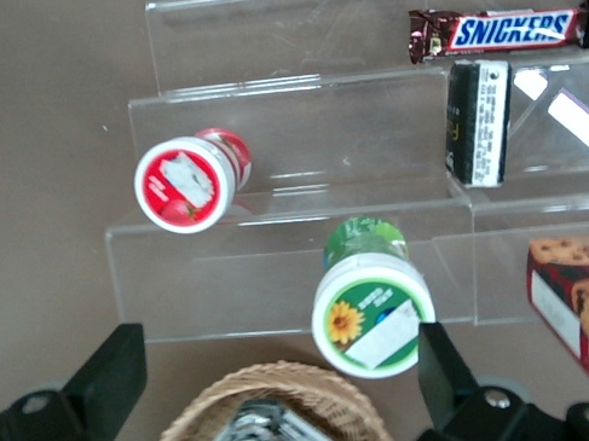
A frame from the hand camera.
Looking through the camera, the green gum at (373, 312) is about 20.7cm away.
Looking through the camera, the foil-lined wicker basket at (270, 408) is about 40.3cm away.
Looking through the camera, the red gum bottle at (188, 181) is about 26.6cm away.
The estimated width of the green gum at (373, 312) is 5.3cm.
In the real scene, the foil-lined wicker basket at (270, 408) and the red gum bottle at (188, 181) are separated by 24.7cm, point to point.
